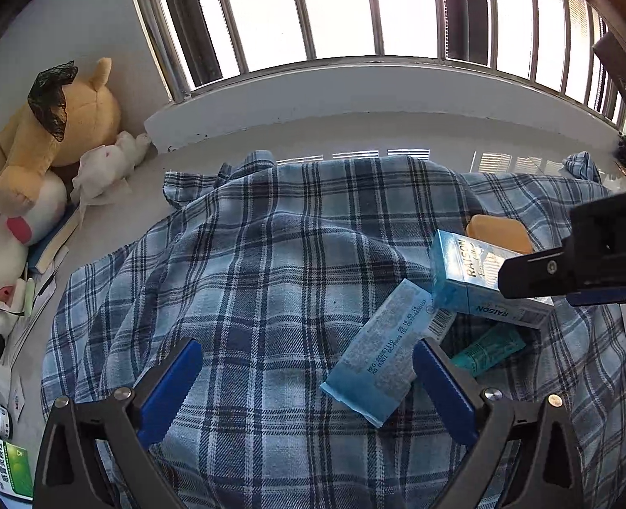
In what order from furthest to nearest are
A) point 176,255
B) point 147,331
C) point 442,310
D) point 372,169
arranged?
point 372,169 → point 176,255 → point 147,331 → point 442,310

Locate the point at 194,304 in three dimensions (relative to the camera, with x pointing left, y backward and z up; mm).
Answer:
(85, -167, -35)

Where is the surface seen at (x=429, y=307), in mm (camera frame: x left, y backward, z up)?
(-68, -136, -30)

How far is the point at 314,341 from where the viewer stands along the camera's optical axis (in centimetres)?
15.7

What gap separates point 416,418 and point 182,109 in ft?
1.73

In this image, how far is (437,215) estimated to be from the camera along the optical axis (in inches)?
8.16

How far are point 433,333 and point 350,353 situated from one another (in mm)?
48

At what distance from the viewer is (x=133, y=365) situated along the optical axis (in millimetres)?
142

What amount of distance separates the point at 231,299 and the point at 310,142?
0.26m

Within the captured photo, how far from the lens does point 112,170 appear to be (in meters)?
0.35

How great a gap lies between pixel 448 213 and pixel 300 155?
0.20 meters

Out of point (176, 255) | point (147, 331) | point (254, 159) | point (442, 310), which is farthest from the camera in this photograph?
point (254, 159)

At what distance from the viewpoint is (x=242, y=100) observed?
366 millimetres

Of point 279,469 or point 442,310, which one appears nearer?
point 279,469

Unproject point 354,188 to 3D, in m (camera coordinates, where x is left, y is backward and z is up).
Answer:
(-0.039, -0.231, 0.062)

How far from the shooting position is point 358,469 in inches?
3.94

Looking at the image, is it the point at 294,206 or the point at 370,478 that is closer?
the point at 370,478

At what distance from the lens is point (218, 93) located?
35.3 centimetres

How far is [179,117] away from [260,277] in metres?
0.39

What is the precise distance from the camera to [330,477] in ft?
0.33

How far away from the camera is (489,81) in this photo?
0.29 metres

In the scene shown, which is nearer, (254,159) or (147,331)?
(147,331)

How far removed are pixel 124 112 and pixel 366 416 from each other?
656mm
